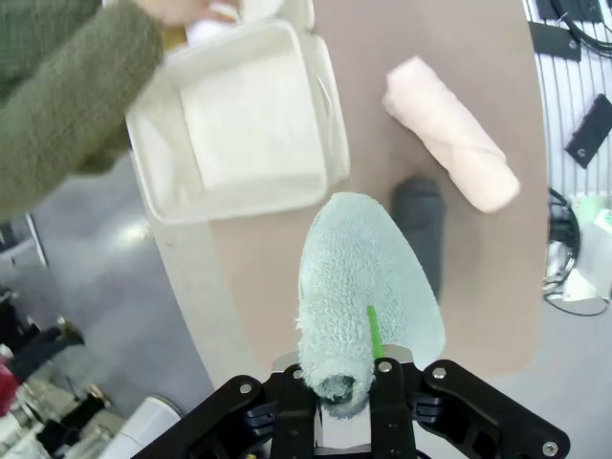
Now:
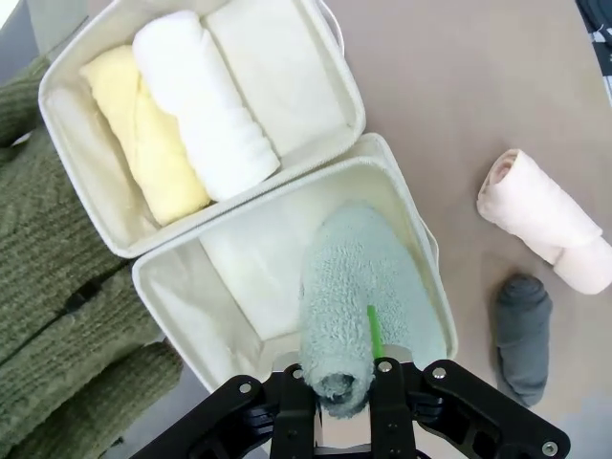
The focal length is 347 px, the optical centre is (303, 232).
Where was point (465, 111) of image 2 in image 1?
[394, 34]
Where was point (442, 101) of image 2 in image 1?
[377, 24]
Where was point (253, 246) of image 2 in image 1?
[218, 107]
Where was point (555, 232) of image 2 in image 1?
[442, 129]
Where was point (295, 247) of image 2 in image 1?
[246, 112]
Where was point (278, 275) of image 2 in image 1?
[229, 134]
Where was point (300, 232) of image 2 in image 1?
[252, 102]
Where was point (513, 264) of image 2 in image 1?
[420, 170]
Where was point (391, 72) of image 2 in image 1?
out of view
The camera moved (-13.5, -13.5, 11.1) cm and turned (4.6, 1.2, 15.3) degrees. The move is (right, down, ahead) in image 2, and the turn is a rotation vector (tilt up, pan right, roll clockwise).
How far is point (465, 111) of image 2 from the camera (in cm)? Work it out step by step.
Same point in image 1: (394, 34)
Lens distortion: too large to triangulate
Depth by eye ≈ 34.3 cm
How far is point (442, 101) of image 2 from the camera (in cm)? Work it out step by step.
Same point in image 1: (377, 24)
Lens distortion: too large to triangulate
Depth by eye ≈ 34.4 cm
